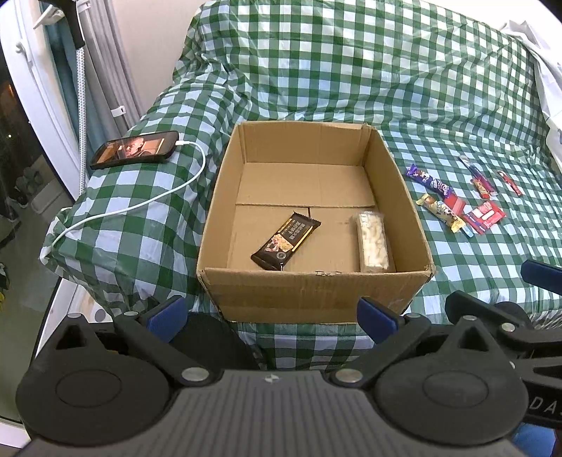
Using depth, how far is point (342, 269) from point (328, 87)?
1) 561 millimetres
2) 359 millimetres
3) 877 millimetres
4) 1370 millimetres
1
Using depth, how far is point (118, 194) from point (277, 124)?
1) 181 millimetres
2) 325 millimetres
2
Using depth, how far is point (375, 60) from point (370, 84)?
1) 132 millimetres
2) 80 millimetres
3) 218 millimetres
2
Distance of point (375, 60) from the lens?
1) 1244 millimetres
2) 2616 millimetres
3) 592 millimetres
3
